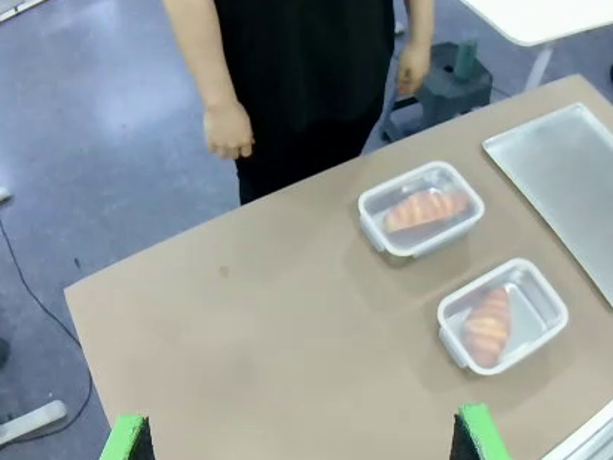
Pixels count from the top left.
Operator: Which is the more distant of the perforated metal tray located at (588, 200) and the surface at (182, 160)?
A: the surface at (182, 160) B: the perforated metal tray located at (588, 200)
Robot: A
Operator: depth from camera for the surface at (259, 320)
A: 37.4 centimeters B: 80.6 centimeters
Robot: B
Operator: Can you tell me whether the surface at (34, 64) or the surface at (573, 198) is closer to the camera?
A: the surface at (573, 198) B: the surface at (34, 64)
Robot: A
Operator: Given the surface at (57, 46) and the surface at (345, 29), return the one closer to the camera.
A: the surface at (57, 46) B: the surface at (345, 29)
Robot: B
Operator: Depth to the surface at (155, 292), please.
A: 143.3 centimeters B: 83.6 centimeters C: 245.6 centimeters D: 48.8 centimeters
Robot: B
